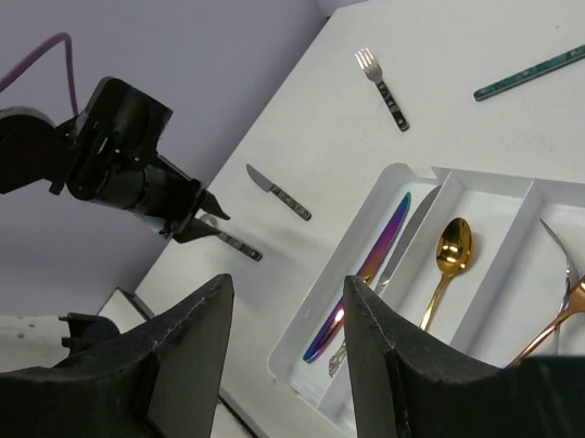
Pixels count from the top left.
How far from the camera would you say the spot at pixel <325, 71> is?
776 mm
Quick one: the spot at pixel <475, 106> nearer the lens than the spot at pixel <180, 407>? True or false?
false
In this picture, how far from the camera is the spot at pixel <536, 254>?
351 mm
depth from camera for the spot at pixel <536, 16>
514 mm
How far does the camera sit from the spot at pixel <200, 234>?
538 mm
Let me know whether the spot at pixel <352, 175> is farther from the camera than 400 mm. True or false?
true
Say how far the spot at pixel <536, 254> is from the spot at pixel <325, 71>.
539 mm
